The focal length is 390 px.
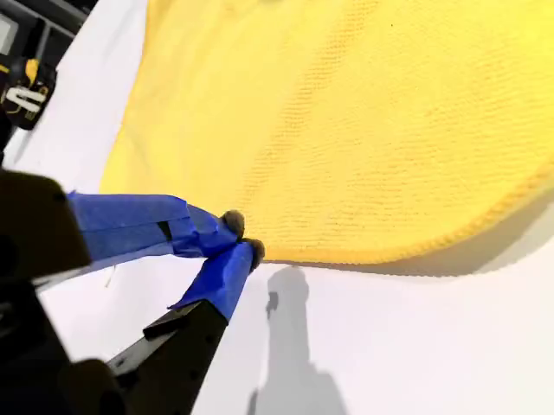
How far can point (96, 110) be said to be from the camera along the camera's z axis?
44.5cm

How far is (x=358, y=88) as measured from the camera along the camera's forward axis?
0.16m

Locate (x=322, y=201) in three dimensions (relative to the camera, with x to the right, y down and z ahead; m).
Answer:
(0.016, -0.002, 0.152)

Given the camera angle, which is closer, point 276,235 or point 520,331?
point 520,331

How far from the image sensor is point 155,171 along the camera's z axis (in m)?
0.27

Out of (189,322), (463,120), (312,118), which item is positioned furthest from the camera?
(312,118)

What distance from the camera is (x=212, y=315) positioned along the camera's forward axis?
0.10 metres

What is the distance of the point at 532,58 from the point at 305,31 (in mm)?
107

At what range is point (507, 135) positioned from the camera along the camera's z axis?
0.11m

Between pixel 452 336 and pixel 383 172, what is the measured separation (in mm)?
56

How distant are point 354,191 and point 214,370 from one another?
98 mm

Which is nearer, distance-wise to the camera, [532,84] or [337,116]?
[532,84]

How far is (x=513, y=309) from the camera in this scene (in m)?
0.10

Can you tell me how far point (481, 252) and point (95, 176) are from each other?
362 mm

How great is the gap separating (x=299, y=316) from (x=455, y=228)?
6.6 centimetres

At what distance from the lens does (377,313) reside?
0.13m

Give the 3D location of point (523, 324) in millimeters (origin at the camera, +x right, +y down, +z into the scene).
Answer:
(61, 30, 99)

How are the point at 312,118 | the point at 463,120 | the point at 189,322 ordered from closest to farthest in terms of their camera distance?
1. the point at 189,322
2. the point at 463,120
3. the point at 312,118

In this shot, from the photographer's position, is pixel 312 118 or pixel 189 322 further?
pixel 312 118

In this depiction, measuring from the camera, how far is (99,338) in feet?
0.81

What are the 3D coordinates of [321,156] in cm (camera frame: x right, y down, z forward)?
(1.7, -2.1, 16.1)

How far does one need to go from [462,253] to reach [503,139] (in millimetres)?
35

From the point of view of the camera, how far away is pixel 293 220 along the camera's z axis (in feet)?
0.53
